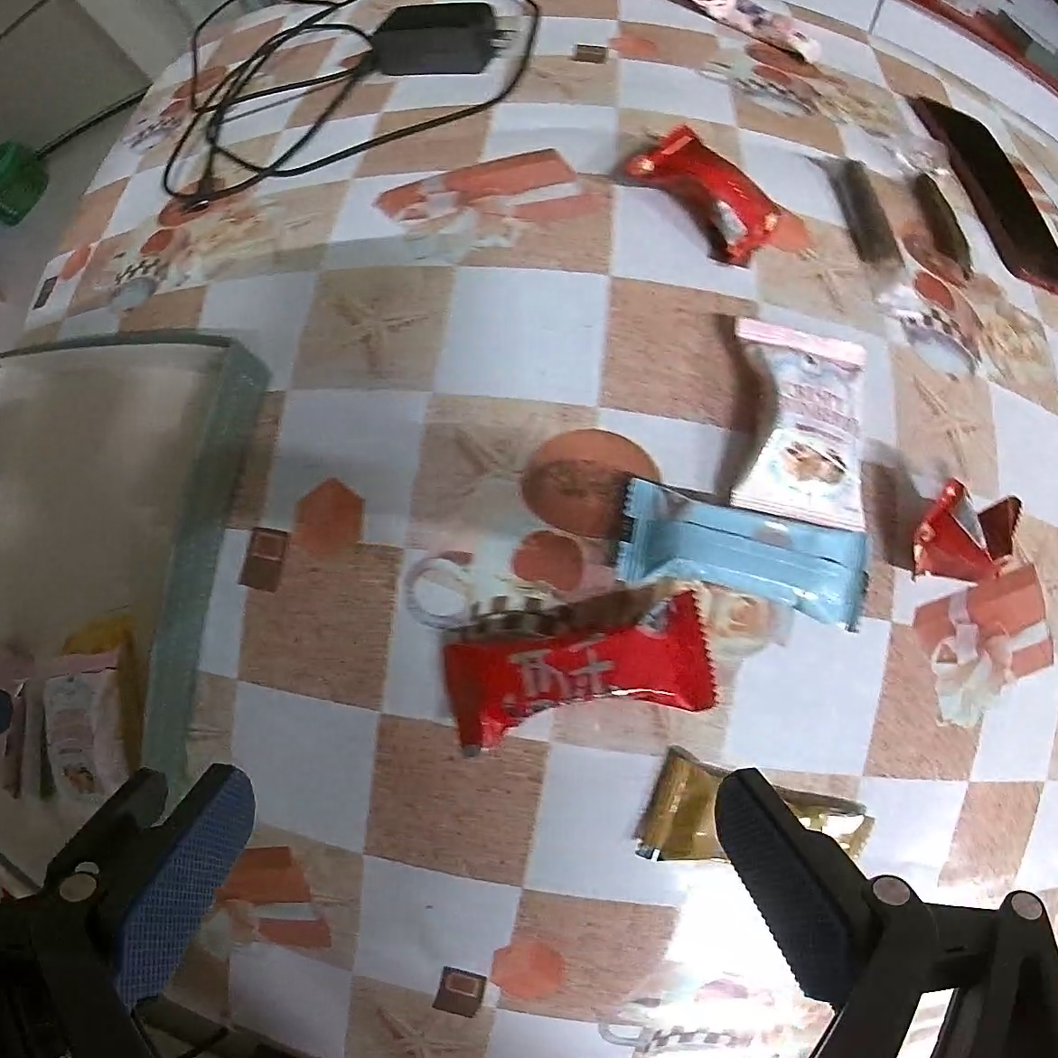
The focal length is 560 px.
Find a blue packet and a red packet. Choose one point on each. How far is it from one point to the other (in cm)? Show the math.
Blue packet: pixel (809, 568), depth ~ 17.4 cm
Red packet: pixel (509, 678), depth ~ 18.4 cm
Difference across the image ~ 11.4 cm
Depth difference = 18.4 - 17.4 = 1.0 cm
Distance = sqrt(difference across the image**2 + depth difference**2) = sqrt(11.4**2 + 1.0**2) = 11.4 cm
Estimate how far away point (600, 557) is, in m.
0.199
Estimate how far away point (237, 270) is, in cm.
22.6
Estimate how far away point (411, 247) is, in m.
0.213
